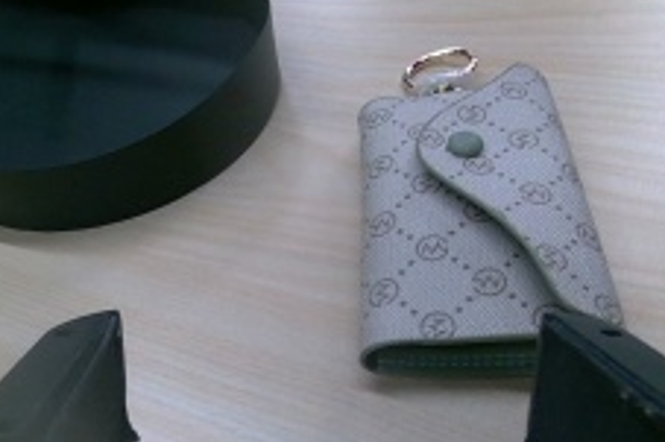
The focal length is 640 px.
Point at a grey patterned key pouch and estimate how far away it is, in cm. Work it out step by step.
Location: (481, 241)
Edge pixels: (363, 259), (587, 203)
Apparent size = √((587 − 363)² + (259 − 203)²) = 231 px
Physical size ≈ 6.2 cm
Distance from the camera = focal length × physical size ÷ apparent size = 640 × 6.2 ÷ 231 = 17.2 cm
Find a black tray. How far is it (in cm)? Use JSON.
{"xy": [33, 92], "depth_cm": 28.9}
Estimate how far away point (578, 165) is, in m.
0.212
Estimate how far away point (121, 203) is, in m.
0.224
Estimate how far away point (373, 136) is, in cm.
20.8
